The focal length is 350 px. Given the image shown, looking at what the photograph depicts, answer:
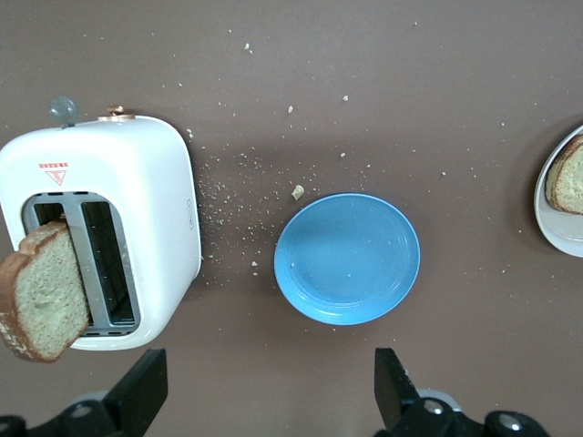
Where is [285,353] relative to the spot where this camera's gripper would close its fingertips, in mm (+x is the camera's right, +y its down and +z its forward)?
(-4, 146, 393)

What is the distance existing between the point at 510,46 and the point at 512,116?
0.081 metres

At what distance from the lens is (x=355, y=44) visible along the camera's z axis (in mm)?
407

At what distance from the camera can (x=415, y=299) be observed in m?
0.526

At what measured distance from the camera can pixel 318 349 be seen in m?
0.555

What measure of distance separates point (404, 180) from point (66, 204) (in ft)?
1.246

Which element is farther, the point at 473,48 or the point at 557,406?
the point at 557,406

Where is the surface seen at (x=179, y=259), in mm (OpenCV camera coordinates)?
(-128, 42, 394)

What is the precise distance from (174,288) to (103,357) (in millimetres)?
288

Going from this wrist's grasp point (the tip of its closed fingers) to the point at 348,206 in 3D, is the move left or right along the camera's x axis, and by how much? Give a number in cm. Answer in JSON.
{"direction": "right", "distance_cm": 8.1}

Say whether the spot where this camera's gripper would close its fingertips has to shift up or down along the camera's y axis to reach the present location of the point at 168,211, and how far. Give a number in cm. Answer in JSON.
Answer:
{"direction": "up", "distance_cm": 7.3}

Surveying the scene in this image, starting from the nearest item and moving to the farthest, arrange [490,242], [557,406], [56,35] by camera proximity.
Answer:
[56,35], [490,242], [557,406]

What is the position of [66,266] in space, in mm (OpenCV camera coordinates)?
(-207, 40, 317)

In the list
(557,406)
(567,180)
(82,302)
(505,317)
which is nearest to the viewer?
(82,302)

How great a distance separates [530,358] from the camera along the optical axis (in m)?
0.565

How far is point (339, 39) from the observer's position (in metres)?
0.405

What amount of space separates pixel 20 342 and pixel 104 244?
0.333 feet

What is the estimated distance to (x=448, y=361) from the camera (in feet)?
1.858

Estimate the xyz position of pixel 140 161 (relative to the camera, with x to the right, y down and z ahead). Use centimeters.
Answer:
(-13.8, -5.4, 31.5)

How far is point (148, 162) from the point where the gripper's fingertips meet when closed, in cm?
23.6

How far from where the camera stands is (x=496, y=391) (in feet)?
1.934

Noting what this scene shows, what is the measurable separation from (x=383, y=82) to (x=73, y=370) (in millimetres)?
637

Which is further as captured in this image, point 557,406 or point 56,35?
point 557,406

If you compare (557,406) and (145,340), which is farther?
(557,406)

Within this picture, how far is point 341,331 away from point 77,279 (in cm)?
36.7

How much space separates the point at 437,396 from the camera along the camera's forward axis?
593 mm

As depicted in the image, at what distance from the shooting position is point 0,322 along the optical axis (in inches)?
10.34
